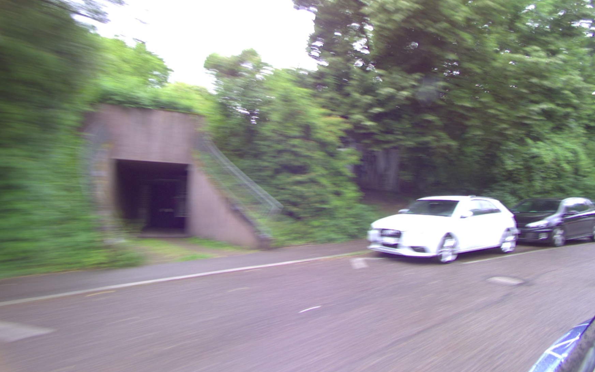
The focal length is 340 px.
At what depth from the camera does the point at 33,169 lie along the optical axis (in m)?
6.67

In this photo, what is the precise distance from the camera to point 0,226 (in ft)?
17.1

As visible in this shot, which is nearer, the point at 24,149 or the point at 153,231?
the point at 24,149

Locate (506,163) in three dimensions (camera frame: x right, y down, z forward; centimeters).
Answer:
(915, -96, 1519)

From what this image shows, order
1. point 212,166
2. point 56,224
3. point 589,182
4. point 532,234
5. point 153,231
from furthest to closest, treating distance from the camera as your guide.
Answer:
1. point 589,182
2. point 153,231
3. point 212,166
4. point 532,234
5. point 56,224

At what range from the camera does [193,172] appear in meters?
15.4

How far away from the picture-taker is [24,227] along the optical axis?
564 cm

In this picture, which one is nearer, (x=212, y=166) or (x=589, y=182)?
(x=212, y=166)

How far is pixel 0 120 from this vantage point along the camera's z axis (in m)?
5.68

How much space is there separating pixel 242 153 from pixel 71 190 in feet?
21.1

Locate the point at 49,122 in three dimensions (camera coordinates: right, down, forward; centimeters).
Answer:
(-499, -122, 660)

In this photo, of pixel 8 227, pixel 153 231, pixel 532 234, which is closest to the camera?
pixel 8 227

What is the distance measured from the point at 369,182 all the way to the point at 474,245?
31.9 ft

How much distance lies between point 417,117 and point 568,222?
535cm

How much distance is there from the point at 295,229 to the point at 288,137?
2.70 metres

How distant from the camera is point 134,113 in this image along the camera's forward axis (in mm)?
15326

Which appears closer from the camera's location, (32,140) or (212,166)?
(32,140)

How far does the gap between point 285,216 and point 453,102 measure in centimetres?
705

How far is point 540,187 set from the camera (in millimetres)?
17506

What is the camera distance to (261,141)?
38.7ft

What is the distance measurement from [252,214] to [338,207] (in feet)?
8.96

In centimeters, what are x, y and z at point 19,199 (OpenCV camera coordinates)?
(-532, 25, 628)

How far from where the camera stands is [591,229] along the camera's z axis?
1085cm
